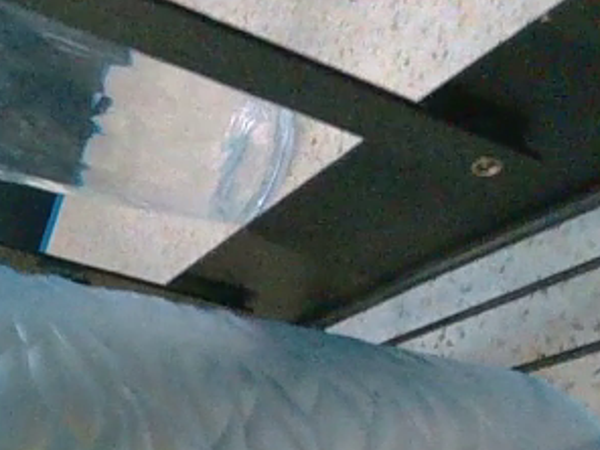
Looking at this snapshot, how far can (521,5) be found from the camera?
250mm

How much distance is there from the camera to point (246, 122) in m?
0.347

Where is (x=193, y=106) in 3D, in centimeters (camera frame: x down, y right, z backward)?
(-4.8, -4.4, -33.1)

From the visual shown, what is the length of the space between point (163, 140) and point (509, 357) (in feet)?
0.584

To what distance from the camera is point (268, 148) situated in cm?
35.6

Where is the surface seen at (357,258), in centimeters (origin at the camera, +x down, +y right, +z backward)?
(1.0, 1.6, -23.0)

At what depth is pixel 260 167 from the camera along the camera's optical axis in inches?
14.12

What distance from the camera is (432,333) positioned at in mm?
235

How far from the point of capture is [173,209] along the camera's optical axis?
35.0 cm

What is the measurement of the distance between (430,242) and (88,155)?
6.16 inches

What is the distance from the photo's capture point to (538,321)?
20.4 centimetres

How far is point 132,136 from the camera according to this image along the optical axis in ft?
1.059

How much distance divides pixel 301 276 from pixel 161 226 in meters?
0.232

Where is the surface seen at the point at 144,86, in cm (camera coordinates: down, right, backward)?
(-5.4, -6.2, -31.8)

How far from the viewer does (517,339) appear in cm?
20.7
